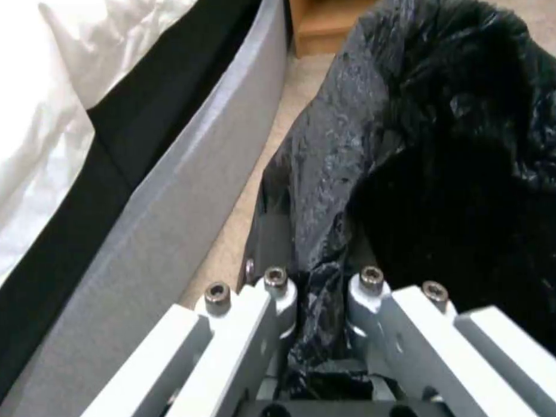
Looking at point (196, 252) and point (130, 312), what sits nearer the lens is point (130, 312).
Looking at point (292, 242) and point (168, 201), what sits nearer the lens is point (292, 242).
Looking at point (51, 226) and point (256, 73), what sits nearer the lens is point (51, 226).
